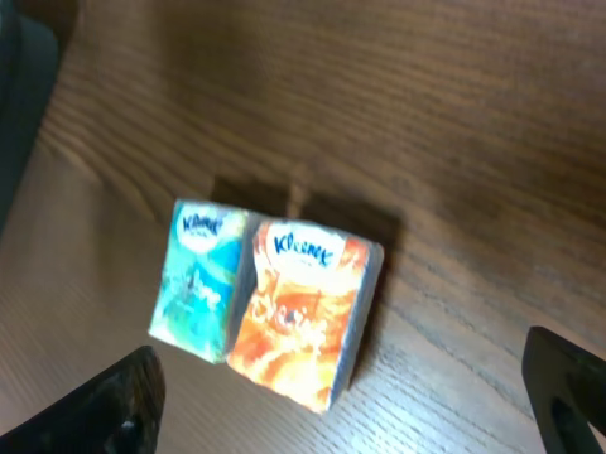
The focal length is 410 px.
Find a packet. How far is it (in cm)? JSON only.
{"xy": [317, 265], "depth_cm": 16.9}
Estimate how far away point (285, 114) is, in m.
0.22
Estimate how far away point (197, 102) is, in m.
0.25
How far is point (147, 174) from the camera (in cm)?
26.8
